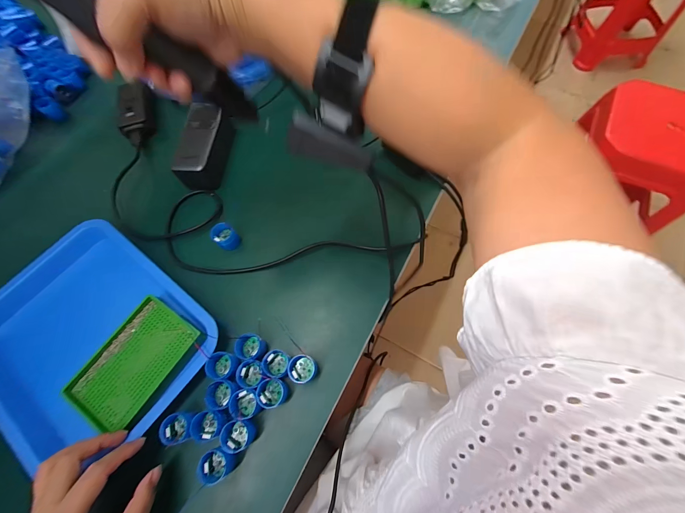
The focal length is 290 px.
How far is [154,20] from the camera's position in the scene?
176 millimetres

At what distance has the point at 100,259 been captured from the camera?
0.468 m

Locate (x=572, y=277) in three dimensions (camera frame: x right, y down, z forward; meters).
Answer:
(0.096, 0.009, 0.123)

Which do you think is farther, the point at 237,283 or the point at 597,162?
the point at 237,283

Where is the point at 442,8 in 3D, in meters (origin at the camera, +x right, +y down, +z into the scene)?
(0.201, -0.502, 0.594)

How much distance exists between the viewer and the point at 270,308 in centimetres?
38.9

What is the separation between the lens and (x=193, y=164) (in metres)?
0.422

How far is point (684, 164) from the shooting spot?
0.778 metres

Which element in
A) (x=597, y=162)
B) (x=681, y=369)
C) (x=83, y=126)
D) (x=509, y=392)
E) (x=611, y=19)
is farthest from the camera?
(x=611, y=19)

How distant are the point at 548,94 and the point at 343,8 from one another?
201.4 centimetres

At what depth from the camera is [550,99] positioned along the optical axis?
5.320 feet

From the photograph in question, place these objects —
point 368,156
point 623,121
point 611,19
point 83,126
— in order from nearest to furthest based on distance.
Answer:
1. point 368,156
2. point 83,126
3. point 623,121
4. point 611,19

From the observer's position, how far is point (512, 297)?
13.8cm

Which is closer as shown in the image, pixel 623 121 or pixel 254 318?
pixel 254 318

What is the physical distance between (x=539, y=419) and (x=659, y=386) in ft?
0.132

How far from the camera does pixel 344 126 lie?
0.712ft

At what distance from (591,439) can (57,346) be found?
0.621 m

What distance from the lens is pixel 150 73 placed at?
202 mm

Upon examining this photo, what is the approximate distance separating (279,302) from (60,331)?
1.162 ft

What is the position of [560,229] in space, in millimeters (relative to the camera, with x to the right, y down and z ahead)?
(108, -13, 145)

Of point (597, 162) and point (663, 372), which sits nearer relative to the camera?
point (663, 372)

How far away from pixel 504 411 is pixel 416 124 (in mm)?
165

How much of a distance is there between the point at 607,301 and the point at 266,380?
0.313 m
